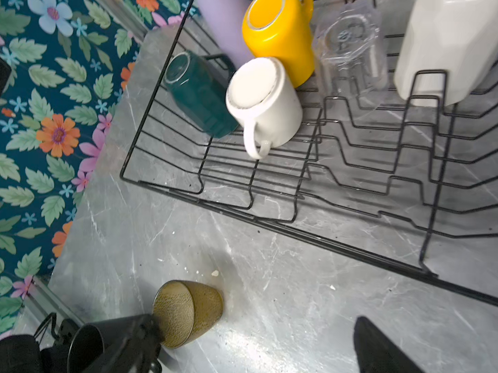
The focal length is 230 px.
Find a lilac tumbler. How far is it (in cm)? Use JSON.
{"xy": [218, 16], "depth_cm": 32.3}
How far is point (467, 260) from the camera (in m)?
0.232
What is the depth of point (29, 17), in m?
0.534
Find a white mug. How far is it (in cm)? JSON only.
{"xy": [264, 105], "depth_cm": 26.8}
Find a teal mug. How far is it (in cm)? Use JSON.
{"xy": [196, 84], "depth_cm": 30.8}
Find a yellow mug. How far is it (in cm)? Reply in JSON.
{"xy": [275, 21], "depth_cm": 26.8}
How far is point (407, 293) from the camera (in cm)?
24.7
